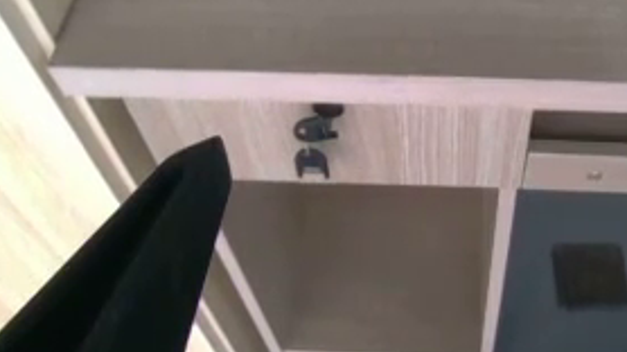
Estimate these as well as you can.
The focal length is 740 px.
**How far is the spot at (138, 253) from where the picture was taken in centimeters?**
Maybe 10.3 cm.

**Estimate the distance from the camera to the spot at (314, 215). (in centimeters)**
It's roughly 109.0 cm from the lens.

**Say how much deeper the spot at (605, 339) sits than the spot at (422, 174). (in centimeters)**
46.8 cm, approximately.

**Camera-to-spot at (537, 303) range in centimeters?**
109.4 cm or so.

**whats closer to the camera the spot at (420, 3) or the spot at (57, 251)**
The spot at (420, 3), it seems.

